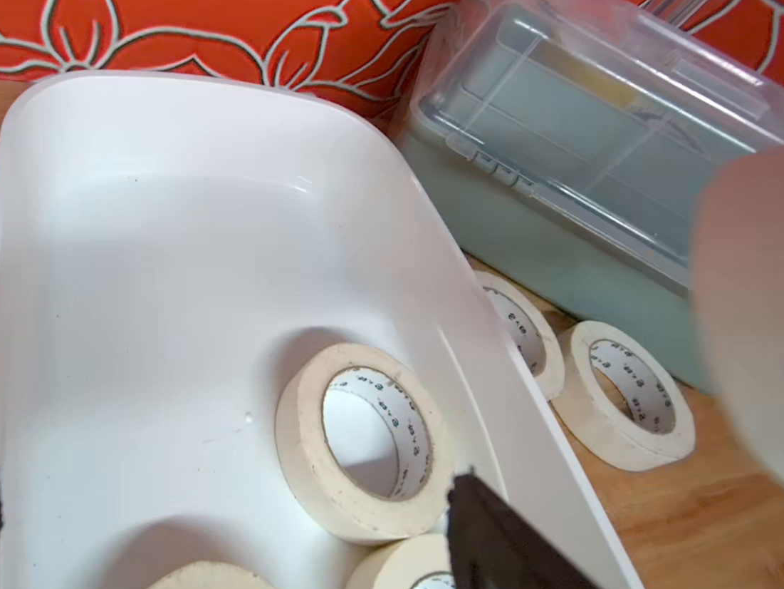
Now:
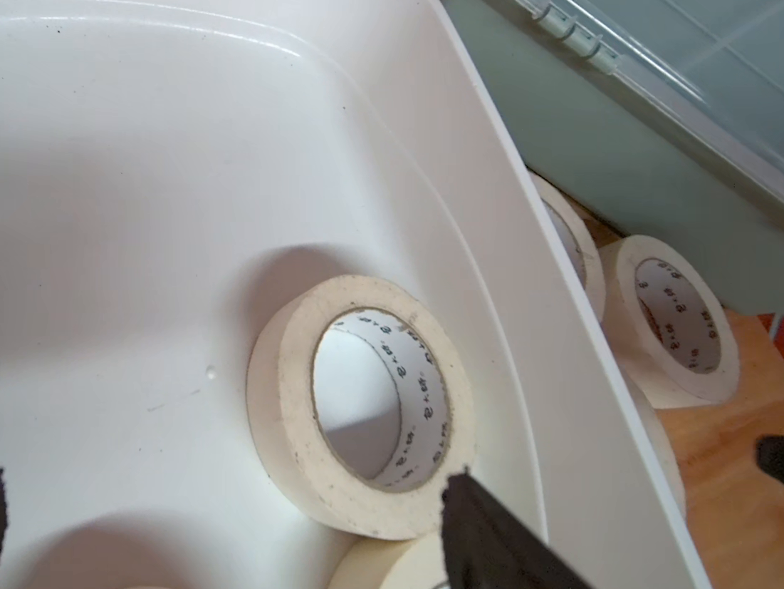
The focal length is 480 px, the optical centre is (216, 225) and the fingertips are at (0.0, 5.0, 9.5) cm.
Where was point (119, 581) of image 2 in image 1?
[186, 560]
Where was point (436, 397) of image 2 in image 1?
[420, 437]
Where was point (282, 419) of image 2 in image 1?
[301, 441]
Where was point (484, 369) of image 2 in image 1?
[457, 416]
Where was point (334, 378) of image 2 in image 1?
[343, 428]
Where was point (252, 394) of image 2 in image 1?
[279, 433]
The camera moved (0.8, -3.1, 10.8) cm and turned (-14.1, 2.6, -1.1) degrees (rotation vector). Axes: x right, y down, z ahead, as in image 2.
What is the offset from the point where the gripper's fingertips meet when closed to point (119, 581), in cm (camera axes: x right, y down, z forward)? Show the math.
In image 1: (186, 560)
Lens distortion: small
Without the rotation = (186, 560) rotated by (14.1, -2.6, 1.1) degrees = (164, 408)
Parallax in y = 408 - 581 = -173 px
Pixels from centre = 408 - 225 = 183 px
Depth = (focal length * move down - pixels from centre * move ahead) / parallax = (480 * (-3.1) - 183 * 10.8) / (-173) = (-1488 - 1976.4) / (-173) = -3464.4 / (-173) = 20.0 cm
Right of the camera: about -4.1 cm
Down from the camera: about 13.9 cm
Offset = (right, down, depth) - fingertips = (-4.1, 13.9, 20.0) - (0.0, 5.0, 9.5) = (-4.1, 8.9, 10.5) cm
Is that point where the fingertips would close? no
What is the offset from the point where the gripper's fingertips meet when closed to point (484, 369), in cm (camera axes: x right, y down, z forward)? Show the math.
In image 1: (457, 416)
Lens distortion: small, but non-square pixels can throw off triangulation
Estimated depth: about 27.2 cm
Right of the camera: about 15.2 cm
Down from the camera: about 7.7 cm
Offset = (right, down, depth) - fingertips = (15.2, 7.7, 27.2) - (0.0, 5.0, 9.5) = (15.2, 2.7, 17.7) cm
Is that point where the fingertips would close? no
